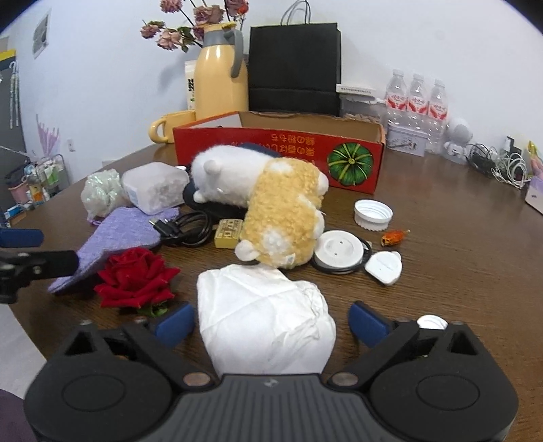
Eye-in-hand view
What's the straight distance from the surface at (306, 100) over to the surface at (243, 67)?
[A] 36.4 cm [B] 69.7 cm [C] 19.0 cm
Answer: [C]
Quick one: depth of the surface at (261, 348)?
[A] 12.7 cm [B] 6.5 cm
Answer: [A]
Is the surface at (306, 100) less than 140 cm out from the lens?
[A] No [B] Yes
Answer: [B]
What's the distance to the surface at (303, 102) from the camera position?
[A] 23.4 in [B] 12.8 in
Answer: [A]
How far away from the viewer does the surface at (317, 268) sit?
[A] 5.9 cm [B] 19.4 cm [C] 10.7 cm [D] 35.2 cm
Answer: [B]
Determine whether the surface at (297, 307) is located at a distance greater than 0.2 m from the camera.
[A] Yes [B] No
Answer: [B]
